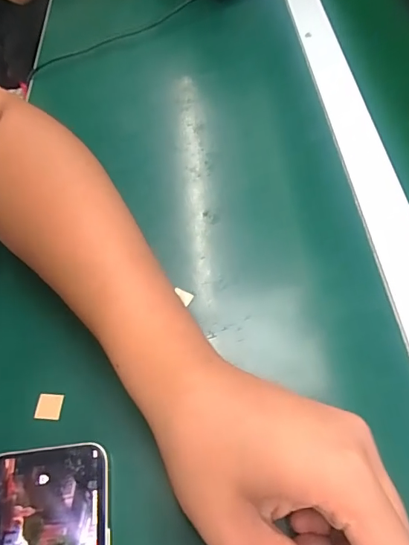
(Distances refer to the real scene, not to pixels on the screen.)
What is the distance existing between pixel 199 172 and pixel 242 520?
0.272 metres

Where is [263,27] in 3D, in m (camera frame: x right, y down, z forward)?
(0.072, -0.307, 0.517)

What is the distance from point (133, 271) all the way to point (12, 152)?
11.7cm

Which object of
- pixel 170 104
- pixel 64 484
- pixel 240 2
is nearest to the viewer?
pixel 64 484

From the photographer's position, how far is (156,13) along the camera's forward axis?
0.483 meters

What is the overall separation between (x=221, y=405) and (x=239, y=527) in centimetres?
4.6

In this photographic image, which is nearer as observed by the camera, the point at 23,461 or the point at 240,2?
the point at 23,461

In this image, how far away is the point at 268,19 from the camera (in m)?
0.519

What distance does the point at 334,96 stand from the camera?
27.47 inches

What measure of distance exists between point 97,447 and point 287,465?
0.420 feet

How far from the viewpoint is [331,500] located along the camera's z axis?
0.534 ft

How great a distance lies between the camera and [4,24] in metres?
0.828

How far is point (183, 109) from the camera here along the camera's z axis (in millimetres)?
415

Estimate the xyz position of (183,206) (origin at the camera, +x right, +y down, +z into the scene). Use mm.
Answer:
(-19, -57, 352)

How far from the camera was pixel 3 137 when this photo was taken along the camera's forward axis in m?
0.268

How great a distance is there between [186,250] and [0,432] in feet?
0.576

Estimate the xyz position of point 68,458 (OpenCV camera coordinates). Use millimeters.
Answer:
(-79, 106, 246)

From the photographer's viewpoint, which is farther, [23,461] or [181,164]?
[181,164]

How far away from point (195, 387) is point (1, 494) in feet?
0.450

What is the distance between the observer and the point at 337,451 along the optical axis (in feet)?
0.550

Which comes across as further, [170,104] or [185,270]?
[170,104]

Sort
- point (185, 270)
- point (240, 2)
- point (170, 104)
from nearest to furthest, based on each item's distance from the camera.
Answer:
point (185, 270)
point (170, 104)
point (240, 2)

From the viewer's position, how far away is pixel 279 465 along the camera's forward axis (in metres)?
0.168
